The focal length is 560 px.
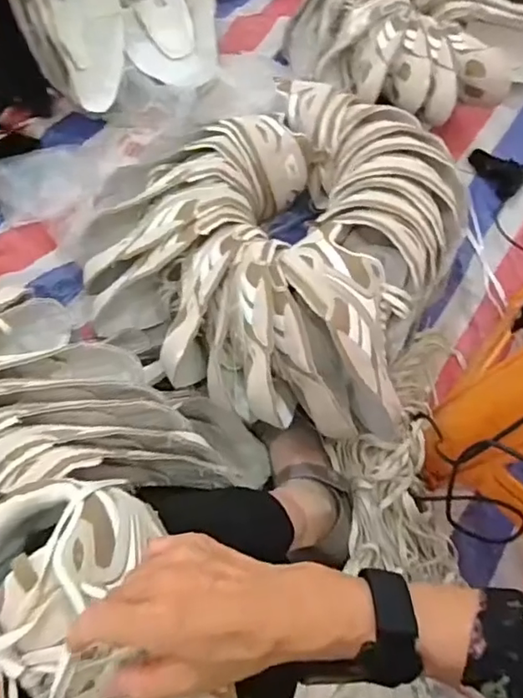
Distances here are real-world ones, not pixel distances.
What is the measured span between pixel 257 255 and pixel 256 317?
0.300 ft

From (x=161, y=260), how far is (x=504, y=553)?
0.589 m

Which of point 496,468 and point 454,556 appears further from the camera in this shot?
point 454,556

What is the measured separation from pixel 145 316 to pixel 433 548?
1.626 ft

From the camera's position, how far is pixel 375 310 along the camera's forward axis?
677mm

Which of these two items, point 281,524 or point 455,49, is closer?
point 281,524

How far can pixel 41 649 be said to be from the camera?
0.396 metres

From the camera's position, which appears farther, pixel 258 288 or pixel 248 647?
pixel 258 288

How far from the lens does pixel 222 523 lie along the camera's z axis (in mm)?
626

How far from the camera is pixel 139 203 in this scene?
790 mm

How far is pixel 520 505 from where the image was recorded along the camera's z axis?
2.091 feet

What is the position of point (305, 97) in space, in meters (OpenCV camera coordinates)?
(0.068, -0.391, 0.817)

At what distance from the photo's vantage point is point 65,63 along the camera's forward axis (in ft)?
2.809

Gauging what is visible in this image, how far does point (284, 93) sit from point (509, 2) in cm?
47.5

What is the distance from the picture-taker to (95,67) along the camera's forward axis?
0.932 meters

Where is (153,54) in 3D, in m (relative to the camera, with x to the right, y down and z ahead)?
(-0.192, -0.524, 0.940)

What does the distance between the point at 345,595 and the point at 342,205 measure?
1.767 feet

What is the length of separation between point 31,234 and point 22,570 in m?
0.648

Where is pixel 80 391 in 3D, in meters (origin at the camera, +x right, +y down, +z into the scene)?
(-0.184, 0.040, 0.587)

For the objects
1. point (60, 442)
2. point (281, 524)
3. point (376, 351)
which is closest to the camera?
point (60, 442)

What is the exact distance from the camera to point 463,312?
85.1 centimetres

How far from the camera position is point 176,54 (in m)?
0.946

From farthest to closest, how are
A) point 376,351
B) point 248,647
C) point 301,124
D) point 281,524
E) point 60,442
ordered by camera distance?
point 301,124 > point 376,351 > point 281,524 > point 60,442 > point 248,647
